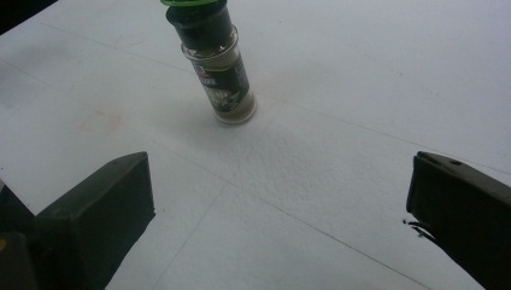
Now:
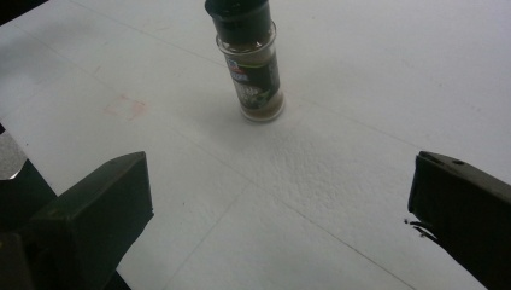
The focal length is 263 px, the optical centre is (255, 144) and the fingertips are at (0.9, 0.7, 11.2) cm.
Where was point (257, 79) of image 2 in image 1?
[225, 82]
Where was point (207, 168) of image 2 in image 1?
[185, 173]
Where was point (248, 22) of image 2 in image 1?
[209, 27]
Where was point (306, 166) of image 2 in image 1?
[281, 162]
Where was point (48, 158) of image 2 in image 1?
[25, 181]
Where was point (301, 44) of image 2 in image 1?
[270, 46]
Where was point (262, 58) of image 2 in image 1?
[227, 61]
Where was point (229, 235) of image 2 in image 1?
[210, 235]
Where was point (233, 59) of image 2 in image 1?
[199, 65]
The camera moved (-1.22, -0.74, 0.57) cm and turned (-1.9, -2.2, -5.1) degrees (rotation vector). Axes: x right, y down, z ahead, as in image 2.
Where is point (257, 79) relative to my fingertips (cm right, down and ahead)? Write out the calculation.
Same point in image 1: (225, 82)
Lens distortion: small
With the camera's turn undone = (225, 82) rotated by (1.9, 2.2, 5.1) degrees = (241, 71)
Shift in x = 241 − 257 = -16 px
Pixels from centre = 241 − 255 = -14 px
Depth = (focal length × move right − pixels from centre × move ahead) ÷ shift = (263 × (-1.22) − (-14) × 0.57) ÷ (-16) = (-320.86 − (-7.98)) ÷ (-16) = -312.88 ÷ (-16) = 19.6 cm
Right of the camera = (x − centre x) × depth ÷ focal length = (257 − 255) × 19.6 ÷ 263 = 0.1 cm
Down from the camera = (y − centre y) × depth ÷ focal length = (79 − 144) × 19.6 ÷ 263 = -4.8 cm
From the fingertips = (right, down, depth) − fingertips = (0.1, -4.8, 19.6) − (0.9, 0.7, 11.2) = (-0.8, -5.5, 8.4) cm
Is that point where the fingertips would close? no
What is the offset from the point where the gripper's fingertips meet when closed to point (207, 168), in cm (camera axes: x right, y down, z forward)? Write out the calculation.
Same point in image 1: (185, 173)
Lens distortion: small, but the point shifts too little to triangulate reliably
Depth by eye ≈ 22.0 cm
Right of the camera = (x − centre x) × depth ÷ focal length = (207 − 255) × 22.0 ÷ 263 = -4.0 cm
Down from the camera = (y − centre y) × depth ÷ focal length = (168 − 144) × 22.0 ÷ 263 = 2.0 cm
From the fingertips = (right, down, depth) − fingertips = (-4.0, 2.0, 22.0) − (0.9, 0.7, 11.2) = (-4.9, 1.3, 10.8) cm
Is that point where the fingertips would close? no
